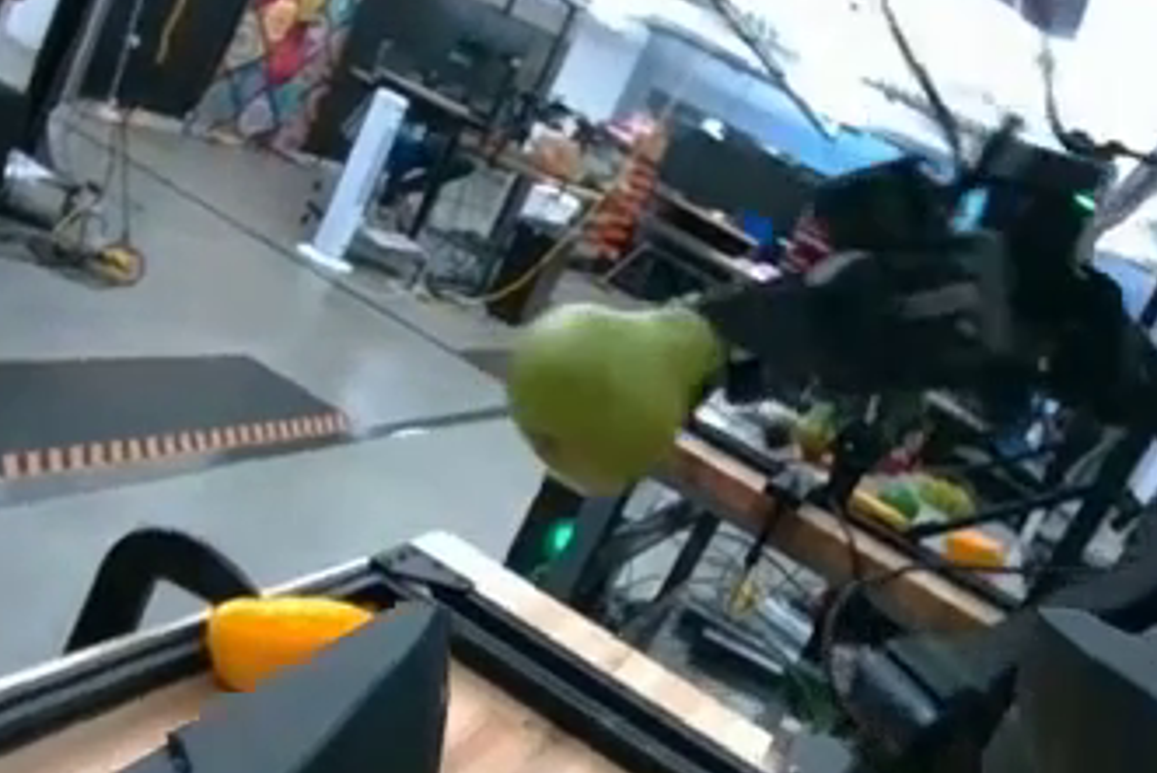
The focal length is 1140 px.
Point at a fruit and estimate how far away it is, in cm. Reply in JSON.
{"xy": [263, 631], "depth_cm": 60.0}
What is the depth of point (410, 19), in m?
5.654
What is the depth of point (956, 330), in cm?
50.5
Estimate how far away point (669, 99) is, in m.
5.525
